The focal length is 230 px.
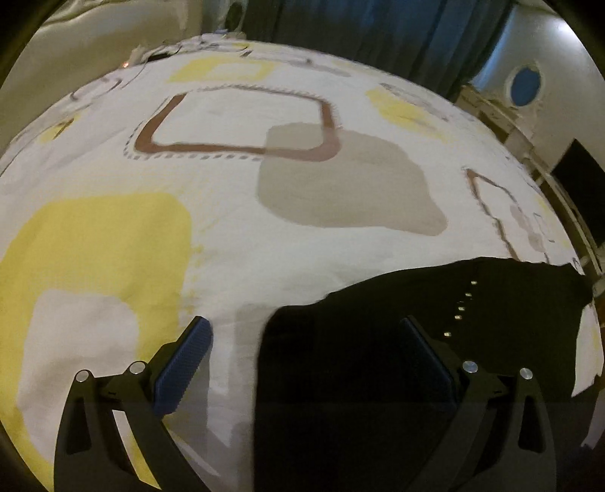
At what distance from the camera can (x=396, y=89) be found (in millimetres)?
601

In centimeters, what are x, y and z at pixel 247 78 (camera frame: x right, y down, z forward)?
(-10.4, -31.5, 32.3)

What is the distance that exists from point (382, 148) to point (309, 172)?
0.13 metres

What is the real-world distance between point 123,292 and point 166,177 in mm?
95

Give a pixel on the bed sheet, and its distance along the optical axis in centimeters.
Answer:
[264,235], 13.9 centimeters

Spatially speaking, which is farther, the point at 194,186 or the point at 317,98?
the point at 317,98

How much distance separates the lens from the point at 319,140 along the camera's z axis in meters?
0.22

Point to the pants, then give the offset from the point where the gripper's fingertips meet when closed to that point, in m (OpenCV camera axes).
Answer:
(353, 353), offset (0.024, 0.015, -0.025)

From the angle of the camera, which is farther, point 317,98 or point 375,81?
point 375,81

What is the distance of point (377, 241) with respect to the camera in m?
0.16

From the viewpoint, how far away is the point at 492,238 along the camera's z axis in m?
0.22

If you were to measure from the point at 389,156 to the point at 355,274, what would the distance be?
0.18 metres

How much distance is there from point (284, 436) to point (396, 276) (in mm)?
111

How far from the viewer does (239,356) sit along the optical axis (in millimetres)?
97

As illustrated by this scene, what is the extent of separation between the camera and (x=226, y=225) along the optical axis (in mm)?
136

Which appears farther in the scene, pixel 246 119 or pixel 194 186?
pixel 246 119

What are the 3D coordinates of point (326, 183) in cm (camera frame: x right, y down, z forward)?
(1.7, -5.6, 18.2)

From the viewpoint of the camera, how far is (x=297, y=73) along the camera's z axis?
1.316 feet

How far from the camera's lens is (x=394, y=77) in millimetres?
846
